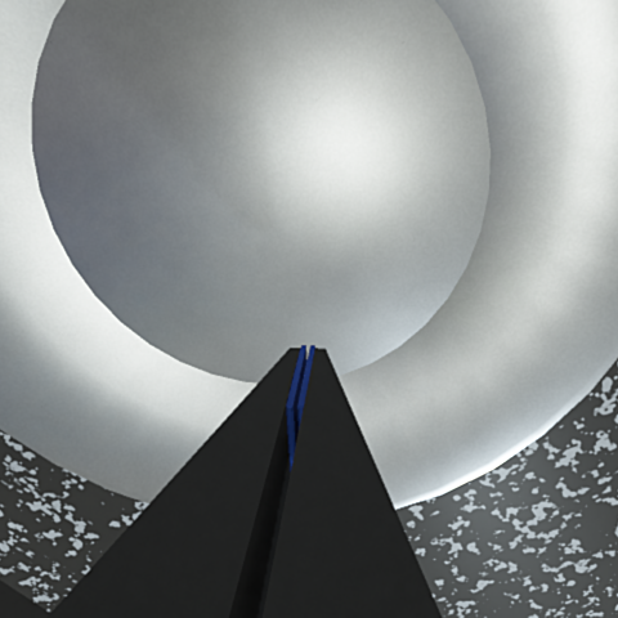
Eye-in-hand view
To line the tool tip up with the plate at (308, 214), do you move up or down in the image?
up
